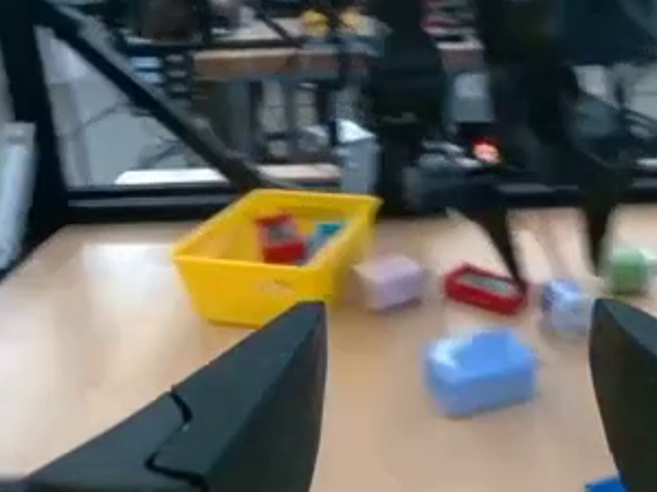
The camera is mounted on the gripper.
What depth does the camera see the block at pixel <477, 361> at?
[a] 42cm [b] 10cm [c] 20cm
a

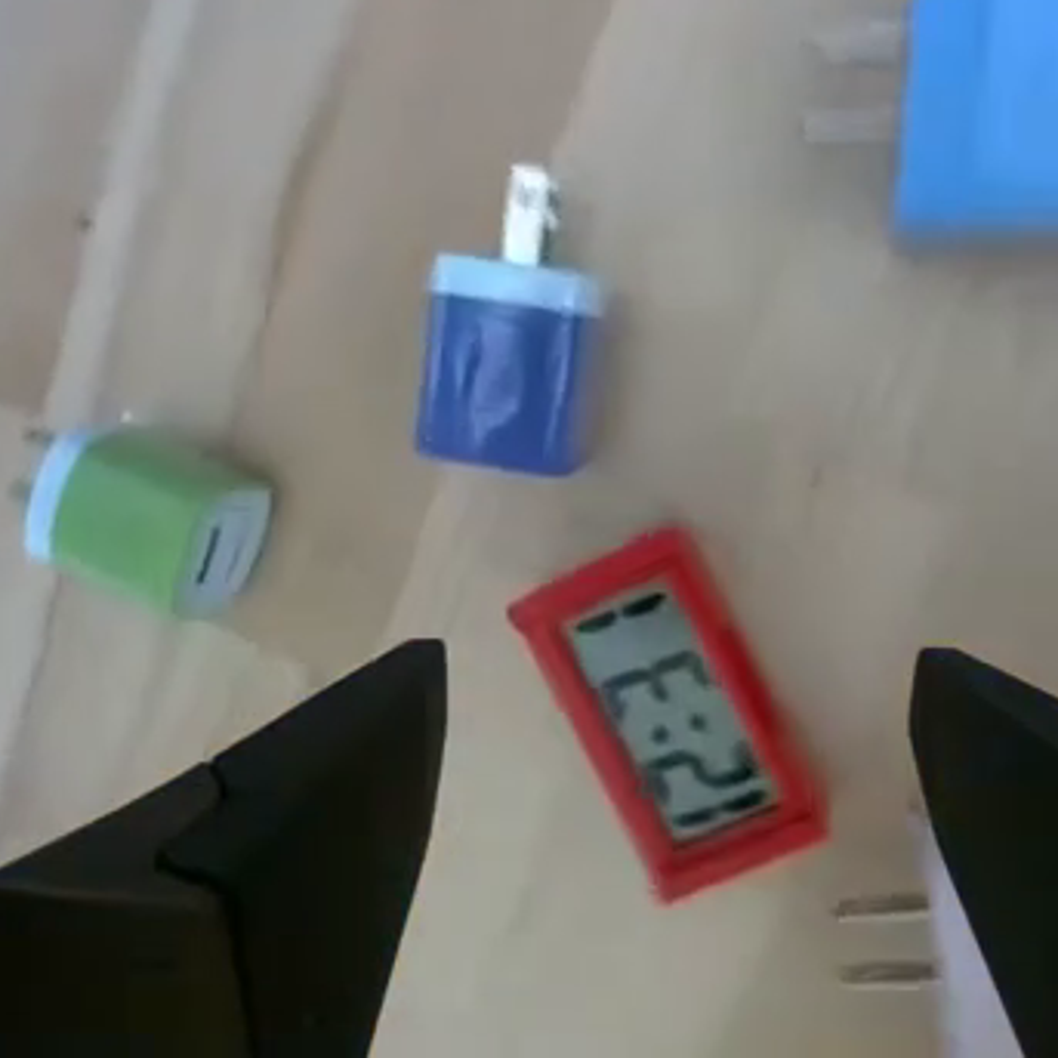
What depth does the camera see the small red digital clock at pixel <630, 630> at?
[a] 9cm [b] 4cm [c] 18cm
c

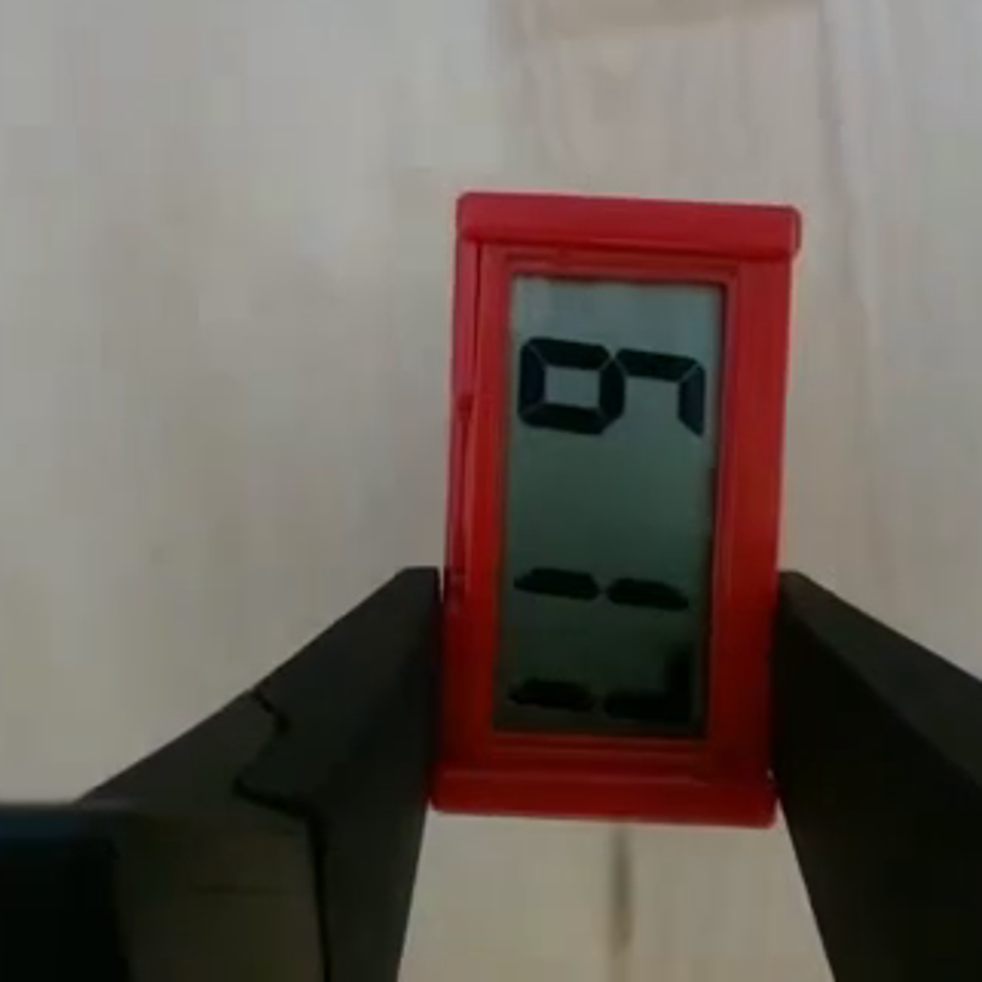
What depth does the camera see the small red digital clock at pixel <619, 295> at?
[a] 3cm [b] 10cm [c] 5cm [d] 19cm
b

